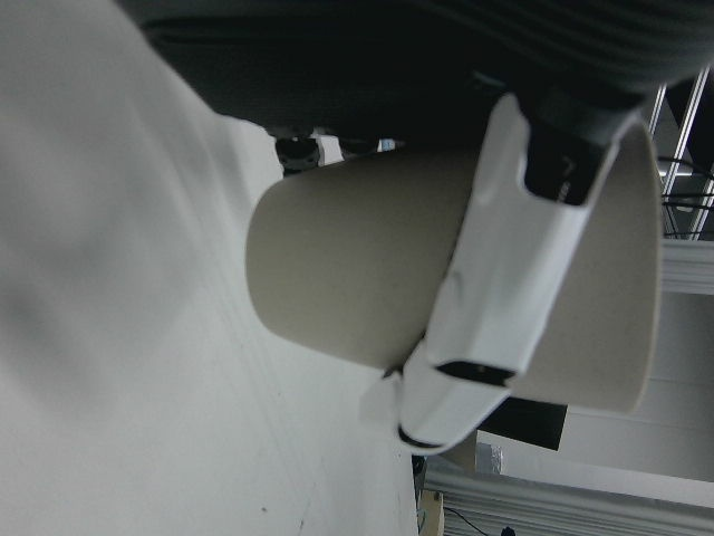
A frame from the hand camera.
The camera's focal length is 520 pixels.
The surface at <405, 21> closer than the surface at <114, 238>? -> yes
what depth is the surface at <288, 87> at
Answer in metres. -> 0.089 m
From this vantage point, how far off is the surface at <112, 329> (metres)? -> 0.210 m
